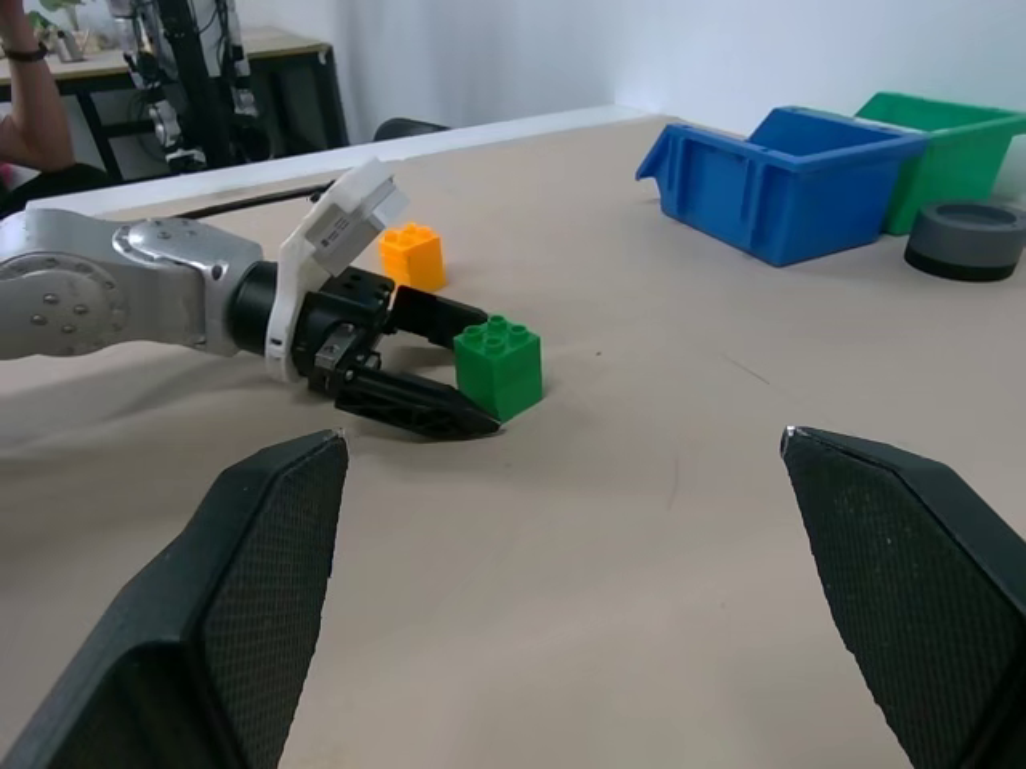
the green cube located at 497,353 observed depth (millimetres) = 290
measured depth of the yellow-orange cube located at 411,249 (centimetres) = 41.3
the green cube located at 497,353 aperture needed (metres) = 0.040
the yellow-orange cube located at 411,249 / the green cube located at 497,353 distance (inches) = 6.1
